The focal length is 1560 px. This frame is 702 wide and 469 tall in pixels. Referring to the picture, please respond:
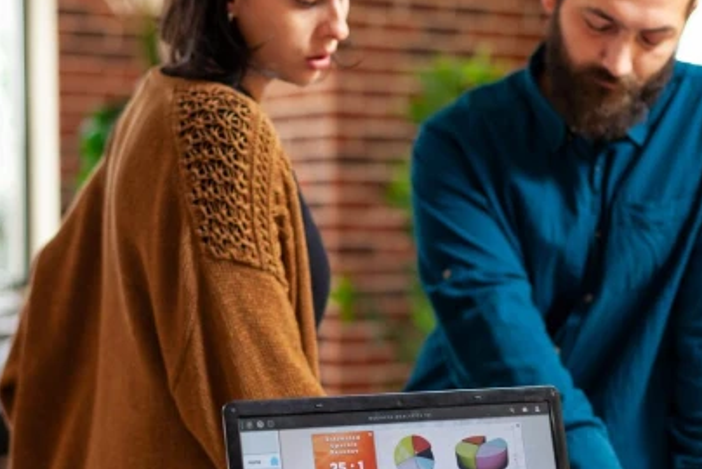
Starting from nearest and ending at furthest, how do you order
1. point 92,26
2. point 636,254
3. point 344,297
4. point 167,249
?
point 167,249, point 636,254, point 344,297, point 92,26

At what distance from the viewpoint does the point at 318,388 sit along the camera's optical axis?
5.46ft

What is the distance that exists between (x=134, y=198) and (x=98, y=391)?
0.24 metres

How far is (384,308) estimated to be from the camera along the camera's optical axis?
5.50m

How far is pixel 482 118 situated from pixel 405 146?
11.0ft

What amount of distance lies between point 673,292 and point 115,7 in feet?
15.6

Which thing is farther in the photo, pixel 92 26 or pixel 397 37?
pixel 92 26

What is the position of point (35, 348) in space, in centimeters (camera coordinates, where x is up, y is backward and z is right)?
(-14, -192, -39)

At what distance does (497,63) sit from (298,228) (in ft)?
13.8

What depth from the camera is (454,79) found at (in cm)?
535

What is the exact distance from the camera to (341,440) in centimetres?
143

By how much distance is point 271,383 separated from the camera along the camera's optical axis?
1.65m

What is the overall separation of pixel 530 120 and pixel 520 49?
3.87m

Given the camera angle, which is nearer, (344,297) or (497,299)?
(497,299)

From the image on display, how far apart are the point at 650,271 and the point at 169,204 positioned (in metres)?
0.71

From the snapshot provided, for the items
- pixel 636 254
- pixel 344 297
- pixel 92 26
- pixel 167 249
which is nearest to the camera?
pixel 167 249

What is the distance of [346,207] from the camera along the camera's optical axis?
5.40m

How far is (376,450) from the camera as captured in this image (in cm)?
144

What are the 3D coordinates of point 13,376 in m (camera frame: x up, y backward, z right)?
(-0.18, -1.97, -0.43)

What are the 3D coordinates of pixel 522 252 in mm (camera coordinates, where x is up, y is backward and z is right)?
(-25, -2150, 236)

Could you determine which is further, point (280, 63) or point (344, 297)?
point (344, 297)

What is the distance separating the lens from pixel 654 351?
2.11 meters

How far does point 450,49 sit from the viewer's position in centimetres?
576
